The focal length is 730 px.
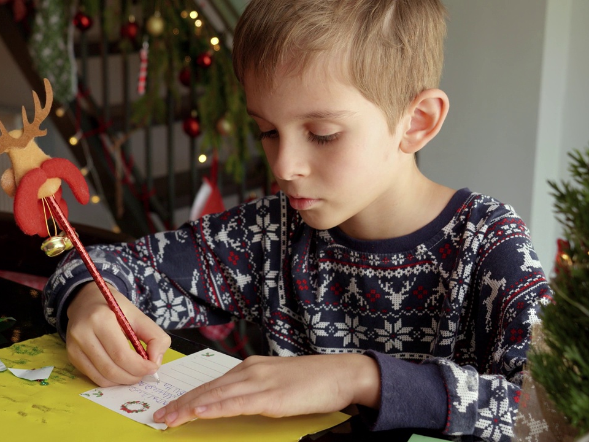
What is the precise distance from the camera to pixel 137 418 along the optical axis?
0.67m

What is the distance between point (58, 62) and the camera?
2686mm

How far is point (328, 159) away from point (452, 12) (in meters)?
1.26

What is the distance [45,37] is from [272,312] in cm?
196

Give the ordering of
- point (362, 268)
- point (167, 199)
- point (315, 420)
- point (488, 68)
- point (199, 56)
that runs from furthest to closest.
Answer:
1. point (167, 199)
2. point (199, 56)
3. point (488, 68)
4. point (362, 268)
5. point (315, 420)

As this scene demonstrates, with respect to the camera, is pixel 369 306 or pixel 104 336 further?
pixel 369 306

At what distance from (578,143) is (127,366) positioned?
1.62 meters

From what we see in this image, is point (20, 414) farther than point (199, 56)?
No

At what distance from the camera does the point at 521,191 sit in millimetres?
1955

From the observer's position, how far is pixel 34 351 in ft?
2.76

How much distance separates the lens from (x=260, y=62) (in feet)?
2.88

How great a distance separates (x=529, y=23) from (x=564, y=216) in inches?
61.3

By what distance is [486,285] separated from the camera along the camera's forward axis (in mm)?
921

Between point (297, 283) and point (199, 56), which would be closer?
point (297, 283)

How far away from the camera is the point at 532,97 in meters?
1.89

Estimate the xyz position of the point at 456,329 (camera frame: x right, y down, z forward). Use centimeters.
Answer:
(21, 14, 97)

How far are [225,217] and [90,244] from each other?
1.73ft

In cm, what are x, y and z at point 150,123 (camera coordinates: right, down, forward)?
(-57, -38, 288)

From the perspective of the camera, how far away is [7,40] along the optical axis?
280 cm

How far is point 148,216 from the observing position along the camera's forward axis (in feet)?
9.20

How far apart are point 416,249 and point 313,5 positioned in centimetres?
36

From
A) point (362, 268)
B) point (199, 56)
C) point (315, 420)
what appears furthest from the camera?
point (199, 56)

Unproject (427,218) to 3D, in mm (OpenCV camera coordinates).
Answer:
(185, -4, 1024)
